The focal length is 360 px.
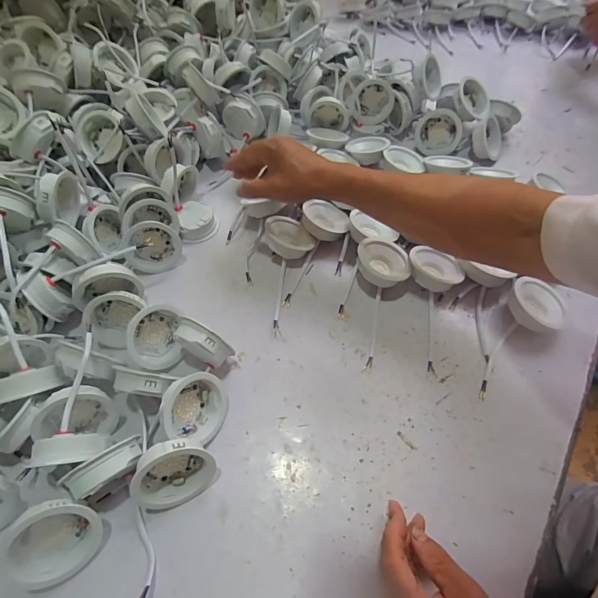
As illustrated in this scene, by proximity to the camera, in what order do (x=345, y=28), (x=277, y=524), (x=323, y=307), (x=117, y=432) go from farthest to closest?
(x=345, y=28) → (x=323, y=307) → (x=117, y=432) → (x=277, y=524)

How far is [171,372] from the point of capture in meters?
0.425

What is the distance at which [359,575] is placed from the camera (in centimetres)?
31.7

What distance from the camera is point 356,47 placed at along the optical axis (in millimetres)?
702

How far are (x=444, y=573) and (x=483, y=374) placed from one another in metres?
0.206

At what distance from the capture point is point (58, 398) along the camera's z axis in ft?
1.119

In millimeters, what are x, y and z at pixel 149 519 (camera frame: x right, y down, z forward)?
(-139, 205, 339)

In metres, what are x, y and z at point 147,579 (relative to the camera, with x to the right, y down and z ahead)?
(-0.131, 0.242, 0.315)

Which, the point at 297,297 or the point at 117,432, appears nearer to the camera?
the point at 117,432

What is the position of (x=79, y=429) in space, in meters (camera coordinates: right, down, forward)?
(-0.228, 0.136, 0.379)

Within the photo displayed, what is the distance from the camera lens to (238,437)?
14.99 inches

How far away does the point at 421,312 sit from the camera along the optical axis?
458 millimetres

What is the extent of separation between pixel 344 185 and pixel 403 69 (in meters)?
0.392

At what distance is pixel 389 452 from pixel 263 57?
0.658 meters

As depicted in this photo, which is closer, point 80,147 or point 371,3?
point 80,147

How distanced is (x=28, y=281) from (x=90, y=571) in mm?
294

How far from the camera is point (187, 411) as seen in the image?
371 mm

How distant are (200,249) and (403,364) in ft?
1.030

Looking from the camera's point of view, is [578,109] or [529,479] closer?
[529,479]

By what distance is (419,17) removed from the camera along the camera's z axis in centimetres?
87.9

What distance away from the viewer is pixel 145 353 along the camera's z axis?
0.415 m

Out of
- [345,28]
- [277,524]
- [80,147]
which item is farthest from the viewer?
[345,28]

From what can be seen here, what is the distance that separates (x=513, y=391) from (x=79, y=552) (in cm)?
45.3
